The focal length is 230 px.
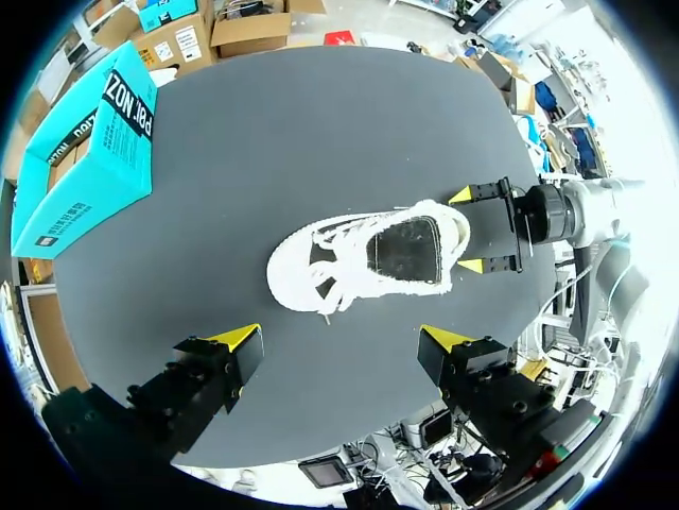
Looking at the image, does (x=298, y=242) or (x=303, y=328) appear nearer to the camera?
(x=298, y=242)

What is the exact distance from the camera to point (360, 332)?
0.928 feet

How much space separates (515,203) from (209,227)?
412 mm

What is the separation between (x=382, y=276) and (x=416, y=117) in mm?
295

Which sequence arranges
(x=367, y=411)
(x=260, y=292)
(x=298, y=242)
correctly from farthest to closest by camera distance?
(x=367, y=411) → (x=260, y=292) → (x=298, y=242)

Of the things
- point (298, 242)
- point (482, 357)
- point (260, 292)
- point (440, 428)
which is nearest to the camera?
point (482, 357)

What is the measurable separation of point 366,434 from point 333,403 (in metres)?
0.100

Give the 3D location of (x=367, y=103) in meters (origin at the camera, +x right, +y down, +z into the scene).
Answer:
(0.042, -0.234, 0.304)

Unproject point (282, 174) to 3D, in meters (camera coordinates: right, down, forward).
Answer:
(-0.075, -0.095, 0.270)

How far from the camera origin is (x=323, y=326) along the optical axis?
0.272 meters

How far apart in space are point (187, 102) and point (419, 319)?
1.642 feet

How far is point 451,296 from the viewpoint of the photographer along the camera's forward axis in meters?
0.318

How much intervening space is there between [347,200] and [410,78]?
0.997 feet

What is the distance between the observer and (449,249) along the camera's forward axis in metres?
0.279

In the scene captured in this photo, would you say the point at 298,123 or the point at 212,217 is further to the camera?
the point at 298,123

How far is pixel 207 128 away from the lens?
0.247 m

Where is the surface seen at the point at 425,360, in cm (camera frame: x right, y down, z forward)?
(4.2, 5.5, 9.6)

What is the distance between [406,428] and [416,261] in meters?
1.109

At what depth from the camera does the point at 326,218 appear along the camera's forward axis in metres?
0.280

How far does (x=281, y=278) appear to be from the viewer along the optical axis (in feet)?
0.775

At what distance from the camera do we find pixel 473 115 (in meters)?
0.365

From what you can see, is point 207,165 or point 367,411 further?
point 367,411

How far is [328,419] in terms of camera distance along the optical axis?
0.870ft
